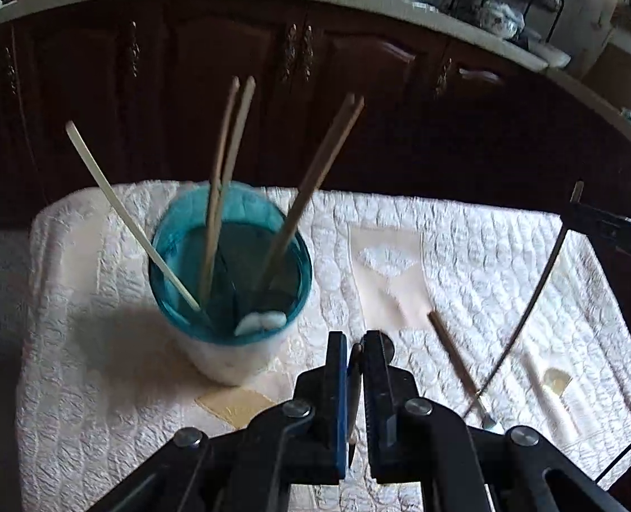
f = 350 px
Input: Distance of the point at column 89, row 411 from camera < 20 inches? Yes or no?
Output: yes
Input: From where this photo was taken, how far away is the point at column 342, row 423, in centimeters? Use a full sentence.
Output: From where the picture was taken, the point at column 342, row 423 is about 7.6 centimeters away.
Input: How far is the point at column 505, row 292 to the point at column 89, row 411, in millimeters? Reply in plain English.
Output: Straight-line distance, the point at column 505, row 292 to the point at column 89, row 411: 530 millimeters.
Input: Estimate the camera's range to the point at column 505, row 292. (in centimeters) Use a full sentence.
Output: The z-distance from the camera to the point at column 505, row 292 is 44.3 centimeters.
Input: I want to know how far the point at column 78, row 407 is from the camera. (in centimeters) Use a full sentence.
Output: Measured from the camera, the point at column 78, row 407 is 24.0 centimeters away.
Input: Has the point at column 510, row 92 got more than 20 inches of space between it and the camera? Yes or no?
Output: yes
